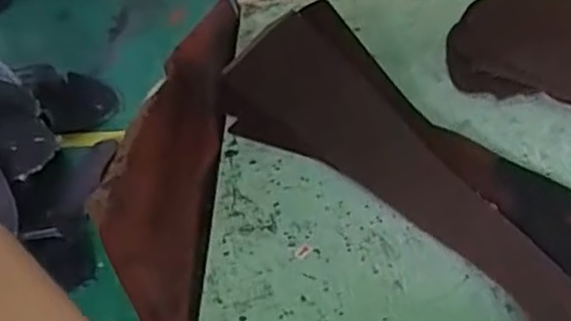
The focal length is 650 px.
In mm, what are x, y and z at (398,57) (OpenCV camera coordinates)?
(92, -84, 535)

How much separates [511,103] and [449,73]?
5.7 centimetres

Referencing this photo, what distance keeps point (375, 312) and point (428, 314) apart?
0.097 ft

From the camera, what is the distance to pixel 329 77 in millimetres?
500

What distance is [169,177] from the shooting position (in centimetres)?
48.2

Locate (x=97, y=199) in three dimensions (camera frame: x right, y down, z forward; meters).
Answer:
(-0.134, 0.028, 0.468)

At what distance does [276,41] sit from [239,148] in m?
0.089

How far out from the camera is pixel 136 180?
1.587 feet

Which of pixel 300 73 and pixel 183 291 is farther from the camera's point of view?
pixel 300 73

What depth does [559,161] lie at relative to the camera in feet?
1.418

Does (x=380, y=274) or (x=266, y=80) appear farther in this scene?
(x=266, y=80)

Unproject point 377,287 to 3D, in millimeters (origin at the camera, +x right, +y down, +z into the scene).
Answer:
(55, 75, 384)

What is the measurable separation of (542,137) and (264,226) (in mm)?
201

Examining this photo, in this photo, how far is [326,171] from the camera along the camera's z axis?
0.452m

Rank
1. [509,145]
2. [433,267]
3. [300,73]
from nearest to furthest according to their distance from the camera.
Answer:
[433,267] < [509,145] < [300,73]

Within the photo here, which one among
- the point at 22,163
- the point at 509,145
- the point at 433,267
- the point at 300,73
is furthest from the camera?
the point at 22,163

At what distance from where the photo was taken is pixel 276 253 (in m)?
0.412

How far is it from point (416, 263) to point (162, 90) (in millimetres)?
265

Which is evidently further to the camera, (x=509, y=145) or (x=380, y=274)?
(x=509, y=145)

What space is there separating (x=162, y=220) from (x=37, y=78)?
1.488m

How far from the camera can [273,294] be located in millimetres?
392

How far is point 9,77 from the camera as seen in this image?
155.5cm

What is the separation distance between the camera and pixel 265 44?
50.4cm
